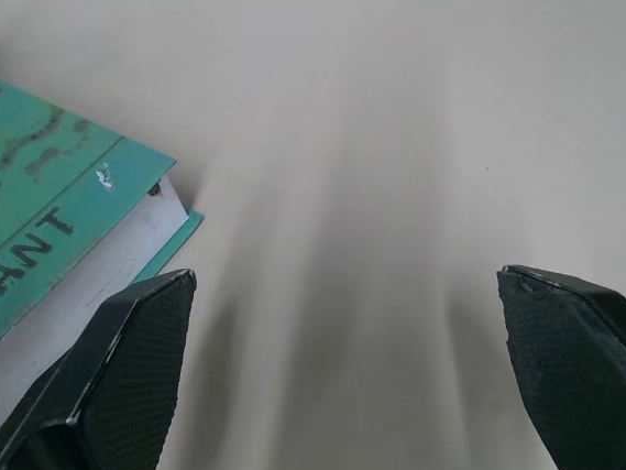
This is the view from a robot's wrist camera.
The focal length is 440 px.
**Work out how far pixel column 321, row 413 is from pixel column 95, row 321.
[a] 0.138m
[b] 0.032m
[c] 0.016m
[d] 0.067m**
d

**Work out how far pixel column 273, row 207 is from pixel column 147, row 328.
[a] 0.086m
[b] 0.043m
[c] 0.170m
[d] 0.336m**
a

**Work out how far pixel column 124, row 273 is from pixel column 8, row 285.
[a] 0.017m
[b] 0.034m
[c] 0.009m
[d] 0.067m**
b

**Estimate depth: pixel column 124, row 273.
[a] 0.253m
[b] 0.824m
[c] 0.457m
[d] 0.140m**
d

**Checking: how far is pixel column 147, row 328 from my camera right now?
[a] 0.051m
[b] 0.074m**
b

**Range to pixel column 8, row 285?
[a] 0.113m
[b] 0.207m
[c] 0.379m**
a

**Is pixel column 273, row 207 out past 0.08m from the camera?
[a] No
[b] Yes**
b

